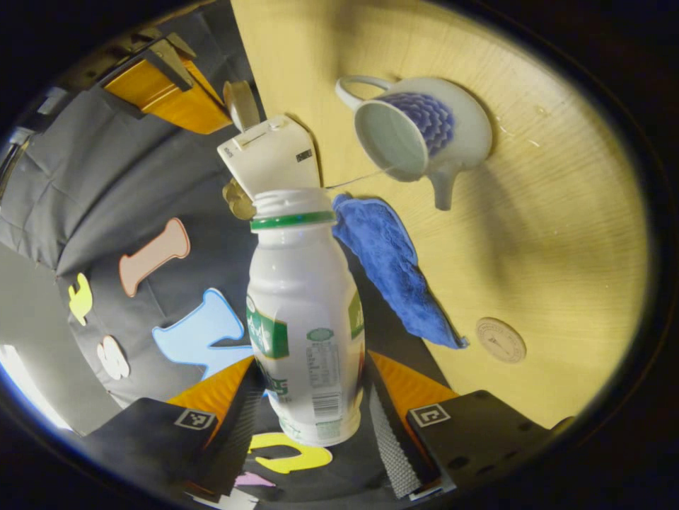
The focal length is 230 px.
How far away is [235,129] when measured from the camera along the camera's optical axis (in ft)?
1.39

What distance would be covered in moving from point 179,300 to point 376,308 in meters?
0.52

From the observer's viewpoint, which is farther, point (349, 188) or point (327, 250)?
point (349, 188)

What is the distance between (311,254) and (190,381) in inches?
26.81

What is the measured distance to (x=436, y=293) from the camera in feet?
1.23

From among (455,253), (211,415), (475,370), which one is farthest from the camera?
(475,370)

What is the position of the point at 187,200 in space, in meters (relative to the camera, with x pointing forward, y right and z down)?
(0.441, -0.360, -0.155)

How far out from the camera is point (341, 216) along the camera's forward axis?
1.405 ft

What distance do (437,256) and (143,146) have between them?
717 mm

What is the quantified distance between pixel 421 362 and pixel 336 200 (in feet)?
1.77

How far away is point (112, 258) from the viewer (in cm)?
45.3

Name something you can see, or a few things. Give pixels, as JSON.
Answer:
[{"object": "round coaster", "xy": [501, 340]}, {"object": "white water bottle", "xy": [303, 312]}, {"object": "open white-and-blue teapot", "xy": [419, 134]}]

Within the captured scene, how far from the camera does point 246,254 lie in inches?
19.73

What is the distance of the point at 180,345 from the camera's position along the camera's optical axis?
459 millimetres

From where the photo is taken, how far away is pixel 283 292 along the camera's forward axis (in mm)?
87

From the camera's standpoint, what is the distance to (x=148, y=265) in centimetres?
47.0

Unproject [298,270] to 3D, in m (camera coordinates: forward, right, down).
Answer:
(0.089, -0.016, 0.007)

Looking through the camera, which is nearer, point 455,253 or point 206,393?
point 206,393
